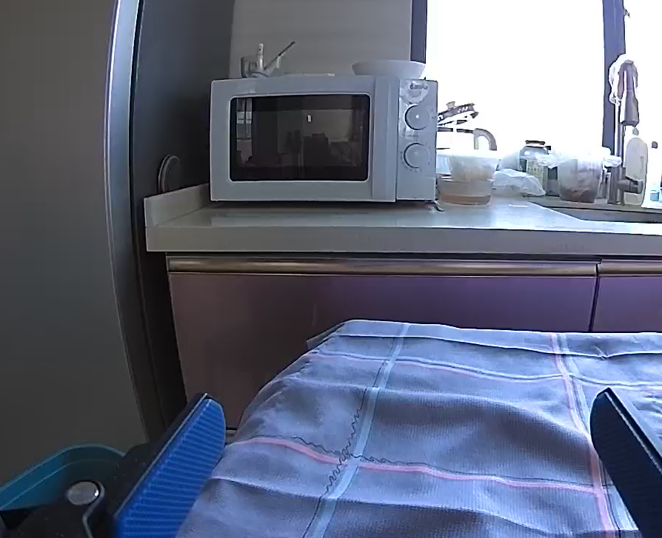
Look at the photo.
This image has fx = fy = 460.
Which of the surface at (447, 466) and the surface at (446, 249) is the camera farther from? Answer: The surface at (446, 249).
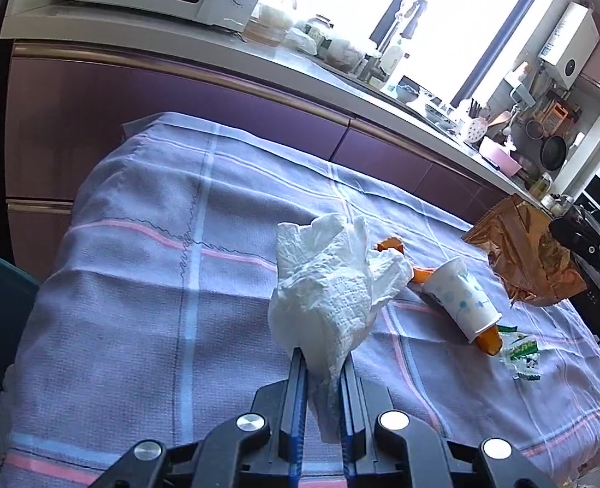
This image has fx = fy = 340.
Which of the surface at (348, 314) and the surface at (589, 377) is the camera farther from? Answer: The surface at (589, 377).
